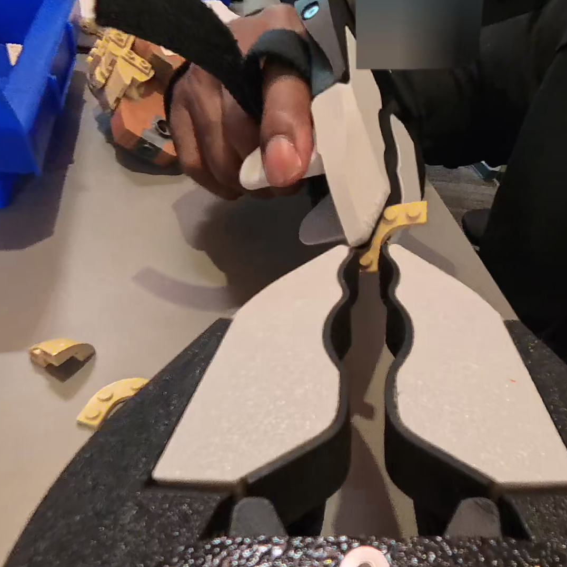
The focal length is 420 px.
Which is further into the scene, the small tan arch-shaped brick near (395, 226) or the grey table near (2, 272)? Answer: the grey table
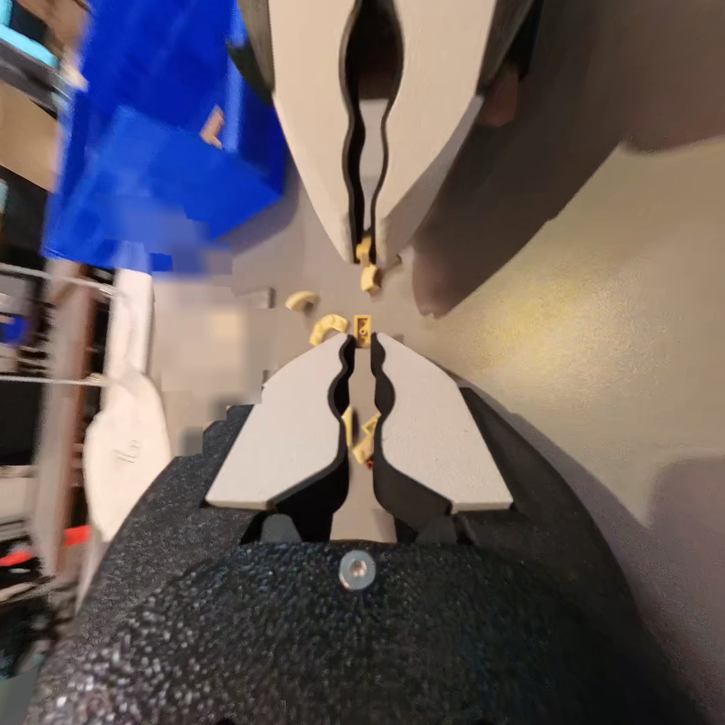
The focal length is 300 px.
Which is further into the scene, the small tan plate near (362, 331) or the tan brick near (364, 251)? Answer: the small tan plate
